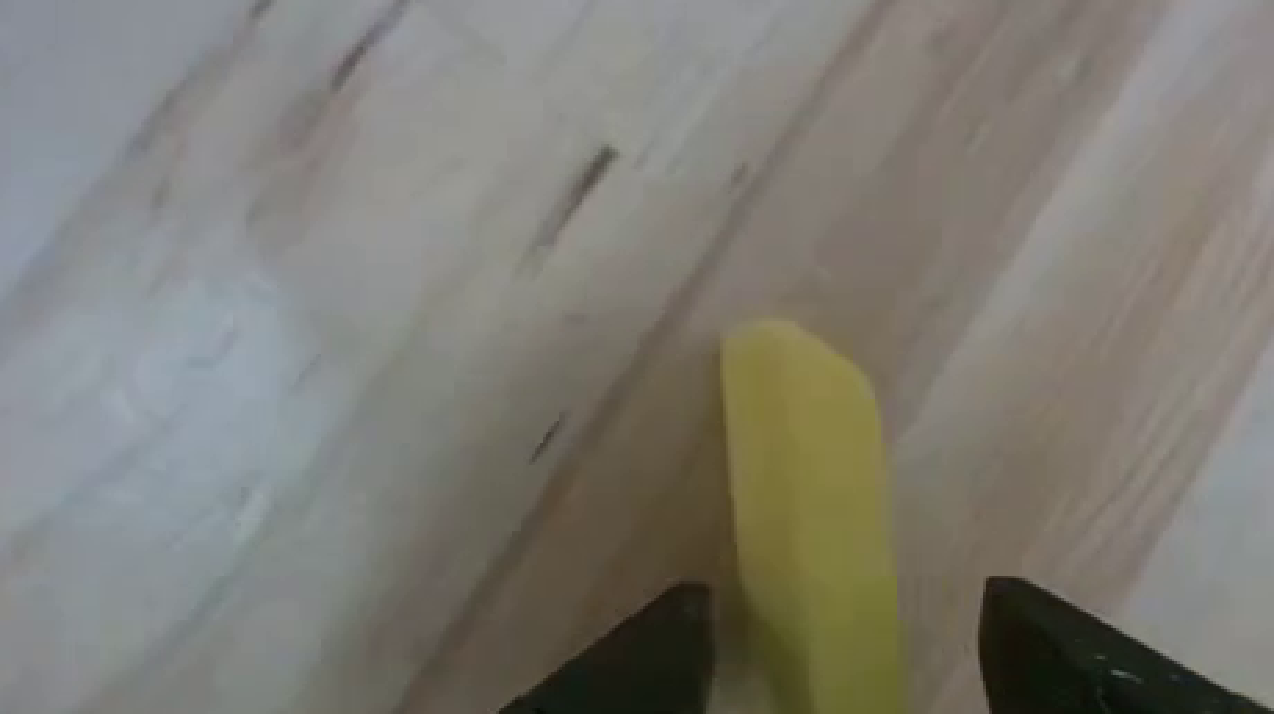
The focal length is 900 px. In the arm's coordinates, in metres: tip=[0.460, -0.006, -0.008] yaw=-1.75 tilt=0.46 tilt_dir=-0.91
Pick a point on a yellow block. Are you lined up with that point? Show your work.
Yellow block: at (799, 399)
Spot straight below the gripper: (854, 619)
Offset right in the image ≈ -0.011 m
Offset up in the image ≈ 0.026 m
Image right, in the arm's axes = (cos(yaw), sin(yaw)) = (cos(-1.75), sin(-1.75)) = (-0.178, -0.984)
Image up, in the arm's axes = (-sin(yaw), cos(yaw)) = (0.984, -0.178)
Move = offset right × image right + offset up × image up = -0.011 × (-0.178, -0.984) + 0.026 × (0.984, -0.178) = (0.028, 0.006) m
Goal = tip + move = (0.460, -0.006) + (0.028, 0.006) = (0.488, 0.000) m
Length of the move = √(0.028² + 0.006²) = 0.029 m
Lined up (within 0.02 m)? 0.029 ≥ 0.02, so no
